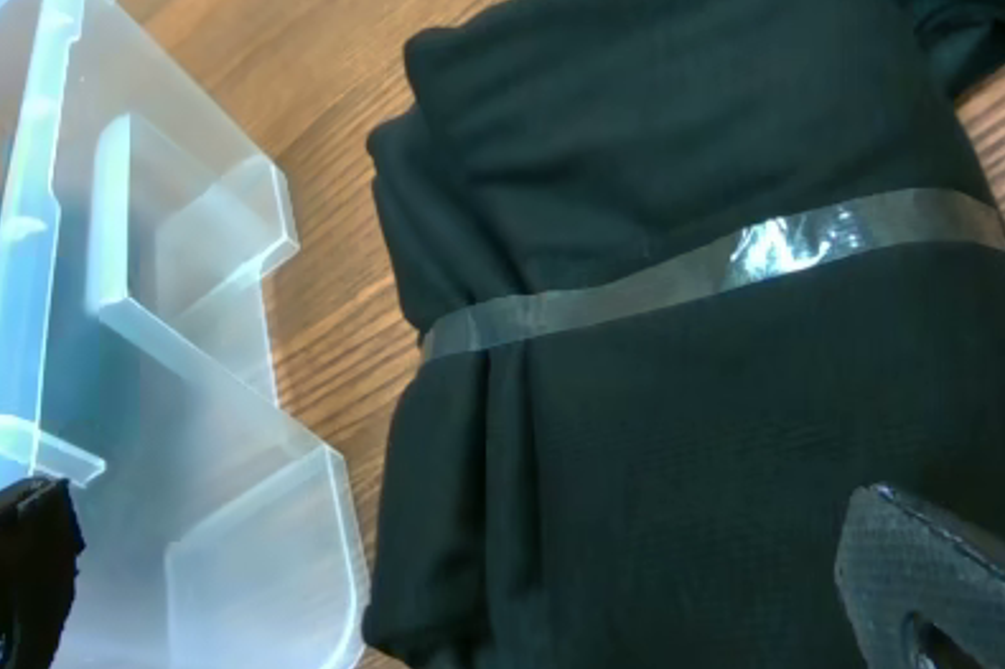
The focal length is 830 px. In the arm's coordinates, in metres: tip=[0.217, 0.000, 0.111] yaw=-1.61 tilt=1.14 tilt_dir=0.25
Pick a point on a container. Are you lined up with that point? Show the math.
Container: at (39, 120)
Going straight down, the gripper lands at: (706, 644)
Error right in the image ≈ -0.133 m
Error up in the image ≈ 0.124 m
Image right, in the arm's axes = (cos(yaw), sin(yaw)) = (cos(-1.61), sin(-1.61)) = (-0.039, -0.999)
Image up, in the arm's axes = (-sin(yaw), cos(yaw)) = (0.999, -0.039)
Move = error right × image right + error up × image up = -0.133 × (-0.039, -0.999) + 0.124 × (0.999, -0.039) = (0.129, 0.128) m
Goal = tip + move = (0.217, 0.000) + (0.129, 0.128) = (0.346, 0.128) m
Distance to move = √(0.129² + 0.128²) = 0.182 m
Lined up (within 0.02 m)? 0.182 ≥ 0.02, so no
